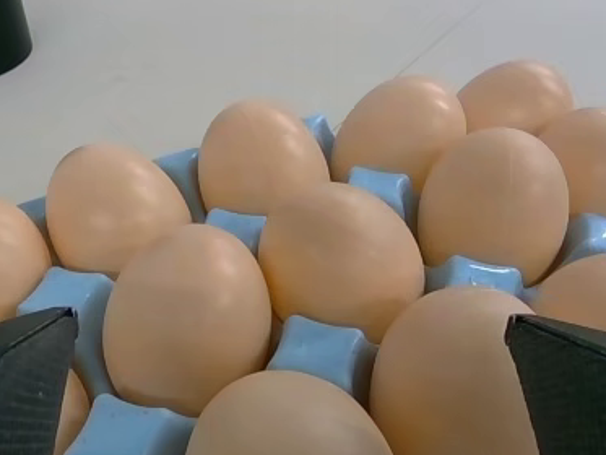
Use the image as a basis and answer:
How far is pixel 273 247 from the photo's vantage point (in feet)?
0.501

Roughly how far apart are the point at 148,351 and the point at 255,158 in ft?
0.238

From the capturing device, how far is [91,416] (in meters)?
0.122

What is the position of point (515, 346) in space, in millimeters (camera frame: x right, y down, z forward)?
(34, 19, 104)

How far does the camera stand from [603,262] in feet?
0.502

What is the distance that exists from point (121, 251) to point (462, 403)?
8.9 centimetres

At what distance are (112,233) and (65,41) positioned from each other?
25.7cm

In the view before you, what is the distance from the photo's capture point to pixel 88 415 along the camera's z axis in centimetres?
12.3

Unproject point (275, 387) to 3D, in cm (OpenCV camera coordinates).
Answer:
(-0.5, 2.9, 11.4)

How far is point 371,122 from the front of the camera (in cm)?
20.1

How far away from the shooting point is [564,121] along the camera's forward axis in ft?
0.685

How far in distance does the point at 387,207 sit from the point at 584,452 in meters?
0.092

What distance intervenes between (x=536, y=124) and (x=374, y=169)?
0.058m

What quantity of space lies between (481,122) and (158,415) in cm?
14.5

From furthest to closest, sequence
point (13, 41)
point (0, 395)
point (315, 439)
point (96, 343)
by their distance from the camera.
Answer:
point (13, 41), point (96, 343), point (315, 439), point (0, 395)

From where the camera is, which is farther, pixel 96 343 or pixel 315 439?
pixel 96 343

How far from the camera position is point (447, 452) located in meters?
0.119

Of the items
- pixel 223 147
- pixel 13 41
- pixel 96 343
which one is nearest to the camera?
pixel 96 343

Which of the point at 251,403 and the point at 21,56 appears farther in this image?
the point at 21,56

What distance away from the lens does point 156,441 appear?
0.118 meters

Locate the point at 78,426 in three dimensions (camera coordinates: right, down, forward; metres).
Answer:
(-0.047, 0.042, 0.128)

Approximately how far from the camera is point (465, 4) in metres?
0.418

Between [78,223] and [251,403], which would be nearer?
[251,403]
